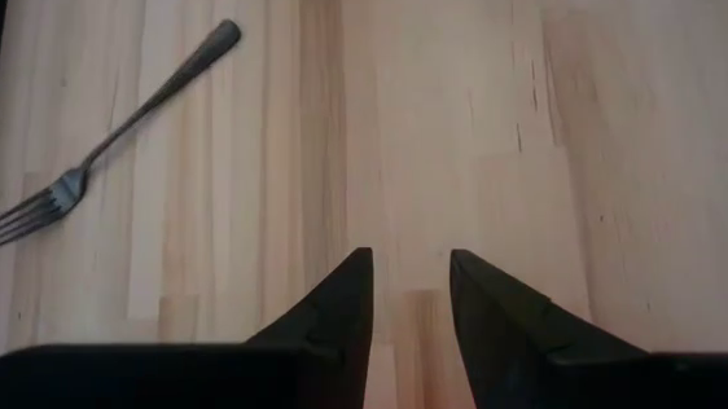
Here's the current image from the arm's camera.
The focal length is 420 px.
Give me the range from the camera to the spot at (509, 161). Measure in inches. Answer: 8.2 in
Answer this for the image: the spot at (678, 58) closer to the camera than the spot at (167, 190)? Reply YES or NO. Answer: YES
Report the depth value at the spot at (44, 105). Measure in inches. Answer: 12.1 in
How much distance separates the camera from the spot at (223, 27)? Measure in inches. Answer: 10.7 in
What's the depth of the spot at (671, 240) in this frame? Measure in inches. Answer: 7.1 in
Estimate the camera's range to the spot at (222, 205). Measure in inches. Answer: 9.9 in
